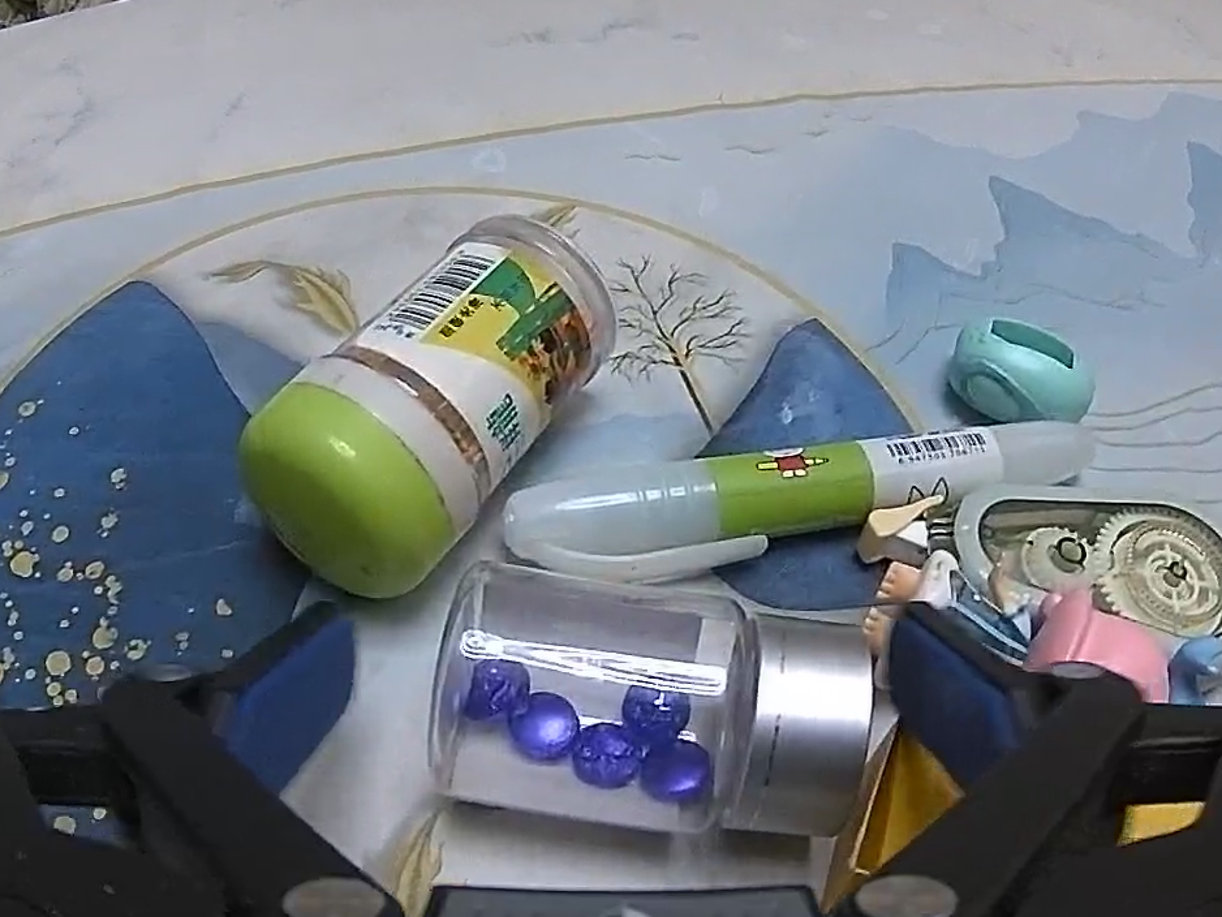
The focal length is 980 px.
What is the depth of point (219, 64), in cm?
35.0
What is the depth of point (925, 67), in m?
0.39
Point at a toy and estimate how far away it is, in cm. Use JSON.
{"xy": [1011, 370], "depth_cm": 22.7}
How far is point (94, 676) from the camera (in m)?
0.17
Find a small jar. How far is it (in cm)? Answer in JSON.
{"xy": [388, 440], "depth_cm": 16.9}
